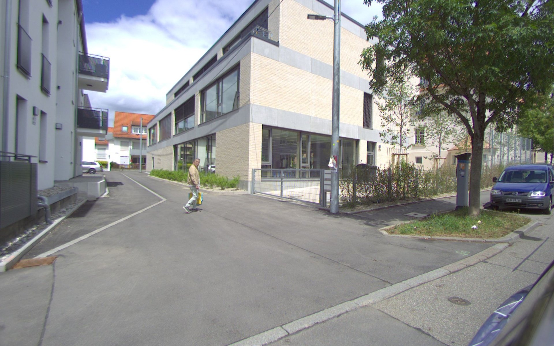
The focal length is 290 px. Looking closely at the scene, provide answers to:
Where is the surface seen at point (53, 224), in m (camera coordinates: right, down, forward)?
(-5.04, 1.21, 6.56)

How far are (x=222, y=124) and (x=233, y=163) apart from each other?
3.03 m

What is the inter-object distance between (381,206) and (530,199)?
17.6ft

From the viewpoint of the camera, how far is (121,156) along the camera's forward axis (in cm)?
5344

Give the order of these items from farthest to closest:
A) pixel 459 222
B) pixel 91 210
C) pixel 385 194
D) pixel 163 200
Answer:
pixel 163 200, pixel 385 194, pixel 91 210, pixel 459 222

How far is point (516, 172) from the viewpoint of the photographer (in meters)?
12.5

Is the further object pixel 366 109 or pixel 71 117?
pixel 366 109

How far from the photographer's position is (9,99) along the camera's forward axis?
6706mm

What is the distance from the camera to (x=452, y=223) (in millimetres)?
6799

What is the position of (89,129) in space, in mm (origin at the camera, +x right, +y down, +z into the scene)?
(-10471, -2195, 16289)

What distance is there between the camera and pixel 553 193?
10080 mm

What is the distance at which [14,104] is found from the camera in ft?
22.8

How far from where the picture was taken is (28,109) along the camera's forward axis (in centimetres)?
791

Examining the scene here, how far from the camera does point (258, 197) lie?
42.3 ft

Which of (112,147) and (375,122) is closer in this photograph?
(375,122)

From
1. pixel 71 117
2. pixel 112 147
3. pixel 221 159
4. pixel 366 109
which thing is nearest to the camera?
pixel 71 117

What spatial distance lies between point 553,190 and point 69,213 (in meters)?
15.8

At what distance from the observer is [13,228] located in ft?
16.7

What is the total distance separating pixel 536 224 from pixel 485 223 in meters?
1.56

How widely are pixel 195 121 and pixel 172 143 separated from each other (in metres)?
7.71

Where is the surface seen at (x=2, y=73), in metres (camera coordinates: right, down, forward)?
(-5.92, -2.03, 6.26)

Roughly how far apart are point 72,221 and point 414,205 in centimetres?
1079

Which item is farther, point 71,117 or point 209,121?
point 209,121
